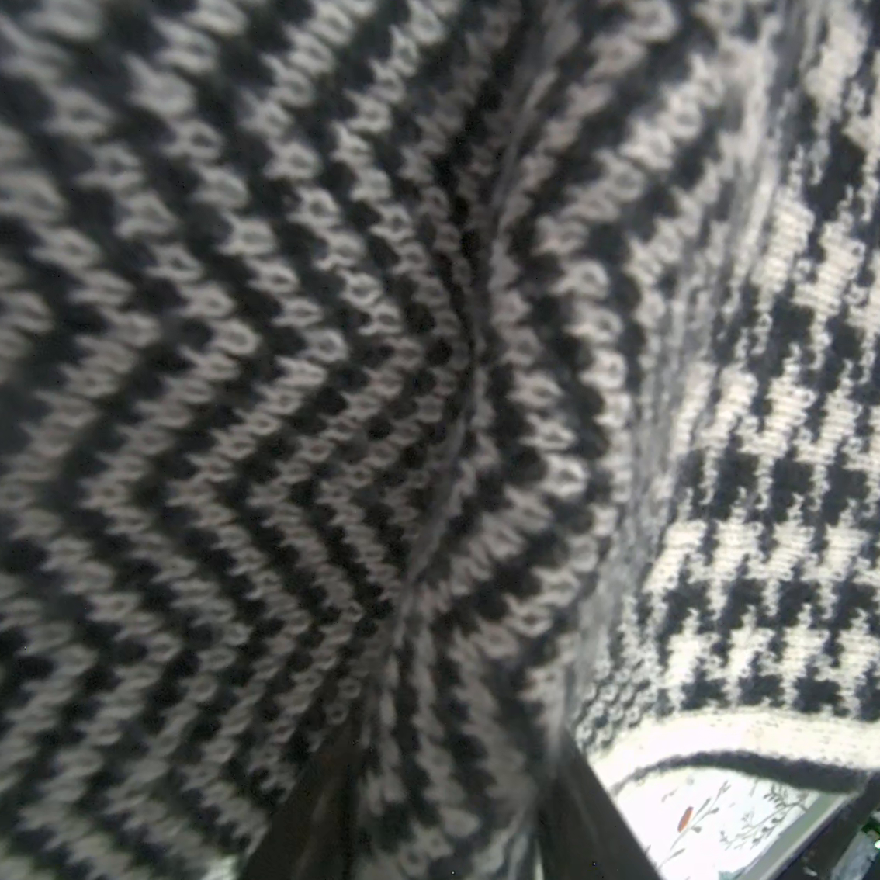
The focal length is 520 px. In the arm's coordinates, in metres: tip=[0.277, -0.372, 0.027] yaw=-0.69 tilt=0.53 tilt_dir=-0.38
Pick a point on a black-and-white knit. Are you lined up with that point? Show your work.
Black-and-white knit: pixel (457, 361)
Spot straight below the gripper: (461, 751)
Gap right in the image ≈ 0.004 m
Gap up in the image ≈ 0.066 m
Image right, in the arm's axes = (cos(yaw), sin(yaw)) = (cos(-0.69), sin(-0.69)) = (0.771, -0.637)
Image up, in the arm's axes = (-sin(yaw), cos(yaw)) = (0.637, 0.771)
Move = gap right · image right + gap up · image up = 0.004 · (0.771, -0.637) + 0.066 · (0.637, 0.771) = (0.045, 0.048) m
Target = tip + move = (0.277, -0.372) + (0.045, 0.048) = (0.322, -0.324) m
Length of the move = √(0.045² + 0.048²) = 0.066 m
Lined up (within 0.02 m)? 0.066 ≥ 0.02, so no
